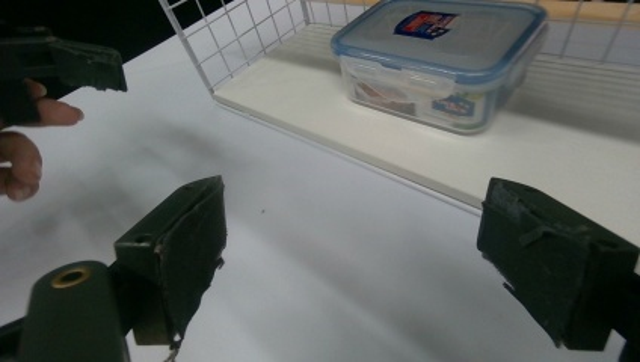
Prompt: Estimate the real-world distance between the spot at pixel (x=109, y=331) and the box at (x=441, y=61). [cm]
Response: Approximately 19.8 cm.

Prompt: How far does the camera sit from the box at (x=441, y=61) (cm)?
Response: The depth is 19.1 cm.

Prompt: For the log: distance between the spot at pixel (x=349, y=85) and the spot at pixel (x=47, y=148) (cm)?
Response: It comes to 33.8 cm.

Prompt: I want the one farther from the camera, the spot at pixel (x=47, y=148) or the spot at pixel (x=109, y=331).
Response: The spot at pixel (x=47, y=148) is further.

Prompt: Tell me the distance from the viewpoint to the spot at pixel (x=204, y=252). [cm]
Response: About 7.8 cm from the camera.

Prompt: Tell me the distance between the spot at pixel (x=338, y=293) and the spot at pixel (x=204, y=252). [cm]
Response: ~11.6 cm

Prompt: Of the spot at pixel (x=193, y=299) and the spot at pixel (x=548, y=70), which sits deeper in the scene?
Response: The spot at pixel (x=548, y=70) is the farther one.

